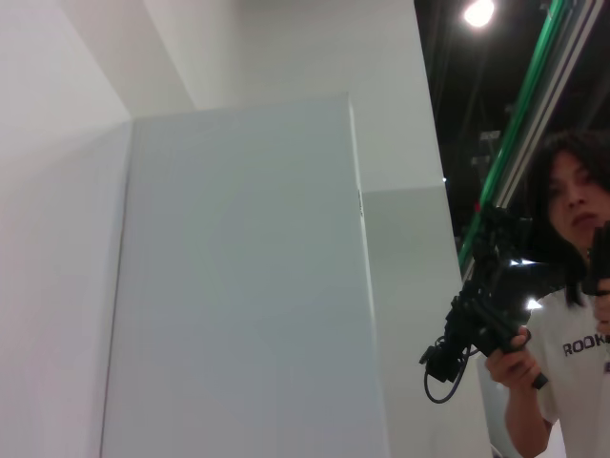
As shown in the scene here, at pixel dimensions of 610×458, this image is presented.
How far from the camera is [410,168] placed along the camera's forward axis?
7.418 ft

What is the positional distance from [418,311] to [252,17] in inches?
60.45

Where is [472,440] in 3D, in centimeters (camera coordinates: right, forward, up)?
(52.0, 175.9, -62.5)

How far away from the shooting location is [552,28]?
11.804 feet

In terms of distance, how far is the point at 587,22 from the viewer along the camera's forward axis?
3.26 meters

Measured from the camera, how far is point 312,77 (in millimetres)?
2483

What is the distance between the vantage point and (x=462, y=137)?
5.58 metres

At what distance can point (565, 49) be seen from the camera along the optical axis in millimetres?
3482

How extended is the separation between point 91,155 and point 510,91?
15.146 feet

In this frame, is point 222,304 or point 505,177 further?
point 505,177

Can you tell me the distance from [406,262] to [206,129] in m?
1.25

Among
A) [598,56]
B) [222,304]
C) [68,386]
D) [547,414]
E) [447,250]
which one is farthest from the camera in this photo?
[598,56]

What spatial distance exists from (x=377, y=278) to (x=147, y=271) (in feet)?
4.24

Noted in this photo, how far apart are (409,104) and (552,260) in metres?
1.29

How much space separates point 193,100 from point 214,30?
1.783ft

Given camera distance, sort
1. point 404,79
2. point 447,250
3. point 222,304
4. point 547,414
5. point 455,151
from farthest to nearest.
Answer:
1. point 455,151
2. point 404,79
3. point 447,250
4. point 547,414
5. point 222,304

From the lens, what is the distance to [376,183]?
7.358 ft

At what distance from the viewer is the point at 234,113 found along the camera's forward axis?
3.305 feet

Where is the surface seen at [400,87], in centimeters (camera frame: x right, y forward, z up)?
(42.5, 243.1, 60.5)

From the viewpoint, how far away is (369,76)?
246.8 cm

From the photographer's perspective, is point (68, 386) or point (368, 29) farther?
point (368, 29)

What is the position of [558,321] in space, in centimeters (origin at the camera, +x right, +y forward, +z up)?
(49.8, 112.6, -17.1)

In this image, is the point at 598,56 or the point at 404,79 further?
the point at 598,56
